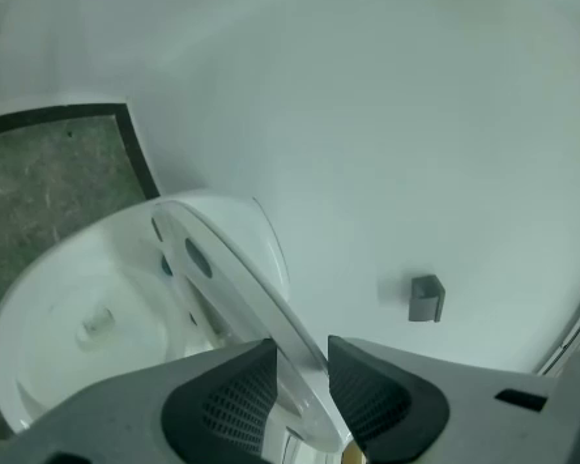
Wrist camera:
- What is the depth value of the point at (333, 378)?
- ~9.6 cm
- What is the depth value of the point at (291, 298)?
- ~84.5 cm
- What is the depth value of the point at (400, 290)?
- ~72.4 cm
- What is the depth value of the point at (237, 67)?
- ~50.2 cm
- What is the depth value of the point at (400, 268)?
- ~68.3 cm
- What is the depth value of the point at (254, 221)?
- ~42.3 cm
